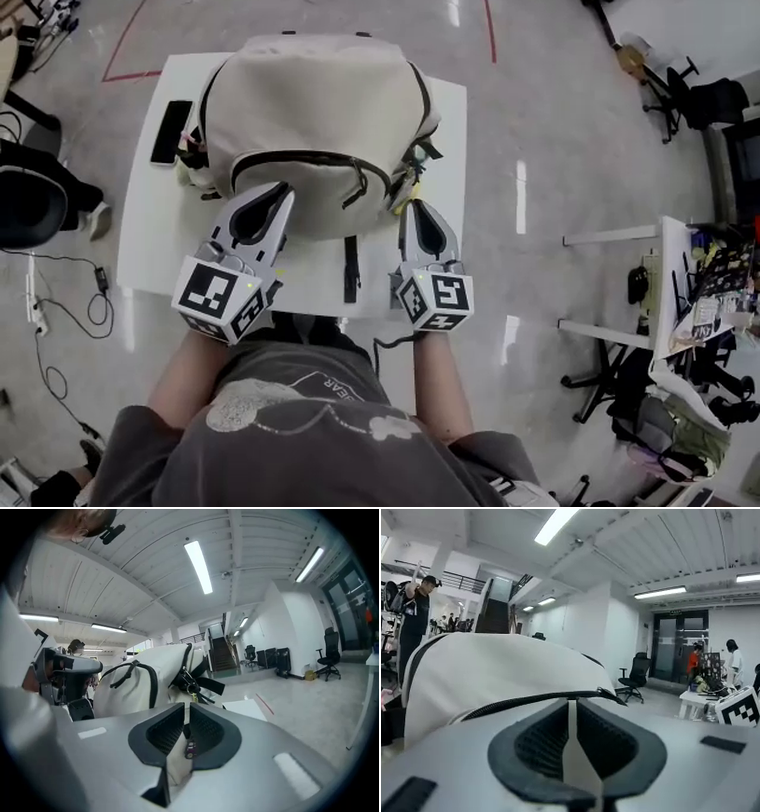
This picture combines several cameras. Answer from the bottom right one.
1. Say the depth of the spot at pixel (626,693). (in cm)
That's 331.9 cm.
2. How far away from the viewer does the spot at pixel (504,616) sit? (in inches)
217.6 in or so.
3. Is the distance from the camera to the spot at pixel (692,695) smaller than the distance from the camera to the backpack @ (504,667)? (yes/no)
no
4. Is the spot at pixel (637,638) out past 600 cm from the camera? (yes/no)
no
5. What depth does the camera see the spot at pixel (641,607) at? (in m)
Somewhere near 3.839 m.
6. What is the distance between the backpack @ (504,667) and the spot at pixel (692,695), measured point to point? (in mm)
1560 mm
